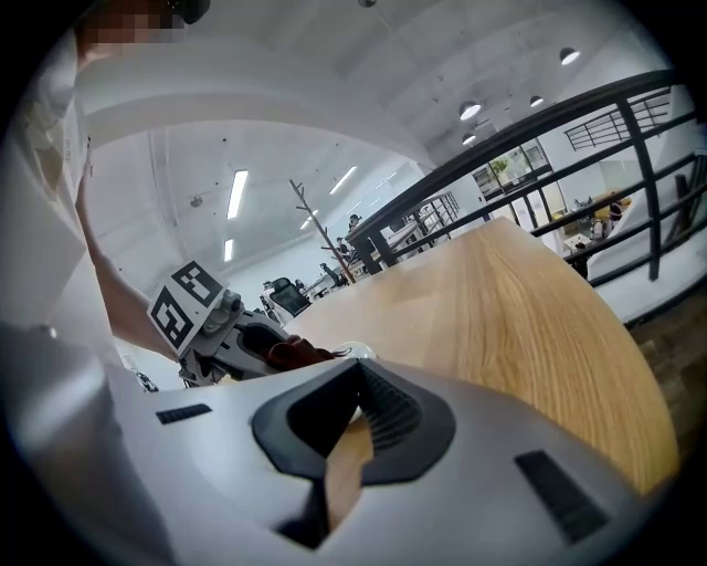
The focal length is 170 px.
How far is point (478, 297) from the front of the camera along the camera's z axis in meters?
0.223

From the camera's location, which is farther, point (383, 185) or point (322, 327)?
point (383, 185)

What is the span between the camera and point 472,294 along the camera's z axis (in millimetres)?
240

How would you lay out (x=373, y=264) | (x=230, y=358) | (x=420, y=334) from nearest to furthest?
(x=230, y=358)
(x=420, y=334)
(x=373, y=264)

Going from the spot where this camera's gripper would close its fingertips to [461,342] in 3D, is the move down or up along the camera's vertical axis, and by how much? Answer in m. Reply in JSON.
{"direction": "down", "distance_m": 0.024}

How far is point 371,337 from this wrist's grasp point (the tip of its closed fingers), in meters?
0.218

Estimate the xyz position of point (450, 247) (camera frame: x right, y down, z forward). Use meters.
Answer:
(0.315, -0.107, 0.514)

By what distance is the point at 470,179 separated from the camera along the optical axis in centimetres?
505.0

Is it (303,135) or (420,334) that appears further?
(303,135)

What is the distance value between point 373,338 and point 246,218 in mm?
5026

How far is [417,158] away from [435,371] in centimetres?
514.8

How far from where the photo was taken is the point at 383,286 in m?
0.559

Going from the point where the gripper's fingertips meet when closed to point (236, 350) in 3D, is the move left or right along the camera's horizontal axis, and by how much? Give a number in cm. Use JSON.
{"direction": "left", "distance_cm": 13.4}

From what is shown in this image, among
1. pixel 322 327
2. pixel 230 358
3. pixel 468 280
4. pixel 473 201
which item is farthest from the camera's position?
pixel 473 201

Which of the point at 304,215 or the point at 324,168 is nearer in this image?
the point at 324,168

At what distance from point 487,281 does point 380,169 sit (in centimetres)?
589.0

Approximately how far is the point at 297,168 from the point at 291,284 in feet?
10.540

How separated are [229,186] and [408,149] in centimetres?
389.8

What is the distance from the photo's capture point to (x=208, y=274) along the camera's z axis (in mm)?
178

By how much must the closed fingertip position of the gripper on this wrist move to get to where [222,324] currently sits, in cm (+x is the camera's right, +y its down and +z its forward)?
(-16.0, 0.4, 6.6)

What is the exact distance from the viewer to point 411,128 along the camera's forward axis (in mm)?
3721

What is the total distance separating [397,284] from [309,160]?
181.16 inches

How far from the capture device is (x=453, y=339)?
0.187 m

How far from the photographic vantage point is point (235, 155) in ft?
7.211

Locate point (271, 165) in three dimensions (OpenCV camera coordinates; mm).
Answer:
(-1864, -2487, 3011)

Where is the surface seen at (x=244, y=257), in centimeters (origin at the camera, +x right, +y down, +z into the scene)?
(-364.0, -71.1, 483.5)

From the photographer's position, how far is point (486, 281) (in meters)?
0.243
